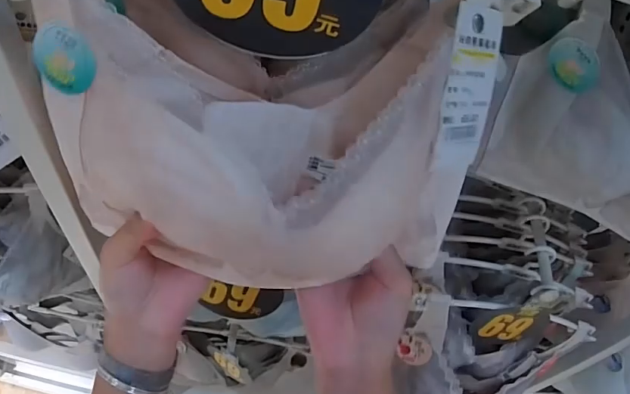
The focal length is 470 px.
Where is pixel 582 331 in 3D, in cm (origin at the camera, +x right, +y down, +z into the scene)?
(34.3, 13.9, 49.0)

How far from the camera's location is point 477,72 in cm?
23.1

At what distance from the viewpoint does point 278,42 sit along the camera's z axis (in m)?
0.226

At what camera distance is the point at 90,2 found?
183 mm

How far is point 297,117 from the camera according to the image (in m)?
0.281

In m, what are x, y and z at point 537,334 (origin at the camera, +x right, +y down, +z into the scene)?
(0.306, 0.159, 0.548)

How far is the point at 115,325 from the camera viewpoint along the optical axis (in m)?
0.290

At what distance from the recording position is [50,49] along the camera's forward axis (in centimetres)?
19.8

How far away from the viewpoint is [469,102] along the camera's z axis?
0.778ft

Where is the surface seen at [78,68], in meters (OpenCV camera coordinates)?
(-0.109, -0.067, 0.200)

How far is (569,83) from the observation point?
0.299m

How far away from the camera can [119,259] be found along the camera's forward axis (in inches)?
10.68
